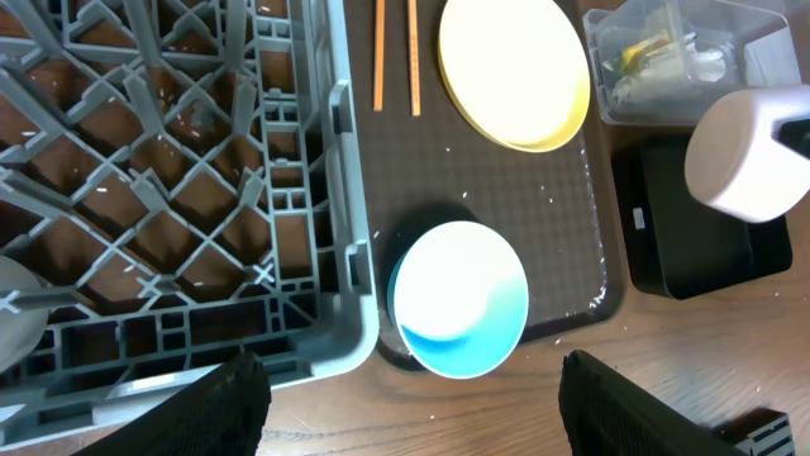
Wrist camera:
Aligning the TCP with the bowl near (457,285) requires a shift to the right.
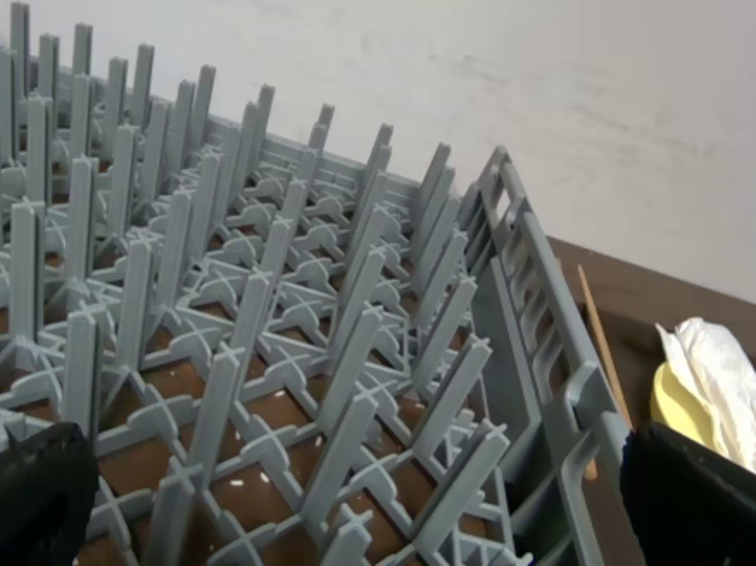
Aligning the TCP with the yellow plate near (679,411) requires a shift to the right.
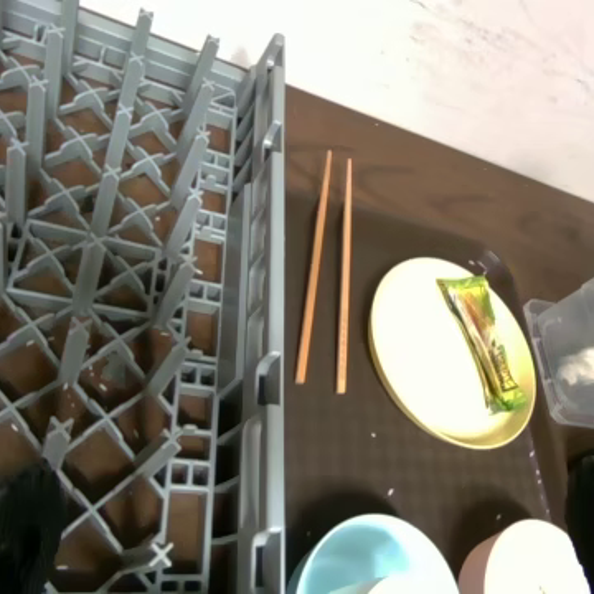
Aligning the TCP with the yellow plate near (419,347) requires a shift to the right.
